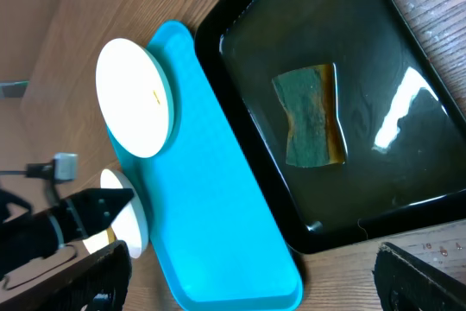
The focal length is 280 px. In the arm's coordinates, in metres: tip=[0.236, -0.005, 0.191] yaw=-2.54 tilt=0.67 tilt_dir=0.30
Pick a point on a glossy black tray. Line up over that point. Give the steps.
Glossy black tray: at (415, 180)
Where the gripper would land: (385, 151)
Error right in the image ≈ 0.026 m
Error up in the image ≈ -0.023 m
Image right, in the arm's axes = (cos(yaw), sin(yaw)) = (cos(-2.54), sin(-2.54)) = (-0.824, -0.566)
Image up, in the arm's axes = (-sin(yaw), cos(yaw)) = (0.566, -0.824)
Move = error right × image right + error up × image up = 0.026 × (-0.824, -0.566) + (-0.023) × (0.566, -0.824) = (-0.034, 0.004) m
Goal = tip + move = (0.236, -0.005) + (-0.034, 0.004) = (0.202, -0.001) m
Length of the move = √((-0.034)² + 0.004²) = 0.034 m
Lined up already (within 0.02 m)? 0.034 ≥ 0.02, so no
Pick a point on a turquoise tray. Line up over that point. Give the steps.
Turquoise tray: at (228, 264)
Where the gripper would land: (385, 151)
Error right in the image ≈ -0.197 m
Error up in the image ≈ -0.203 m
Image right, in the arm's axes = (cos(yaw), sin(yaw)) = (cos(-2.54), sin(-2.54)) = (-0.824, -0.566)
Image up, in the arm's axes = (-sin(yaw), cos(yaw)) = (0.566, -0.824)
Move = error right × image right + error up × image up = -0.197 × (-0.824, -0.566) + (-0.203) × (0.566, -0.824) = (0.047, 0.279) m
Goal = tip + move = (0.236, -0.005) + (0.047, 0.279) = (0.283, 0.274) m
Length of the move = √(0.047² + 0.279²) = 0.283 m
Lined up already (within 0.02 m)? 0.283 ≥ 0.02, so no
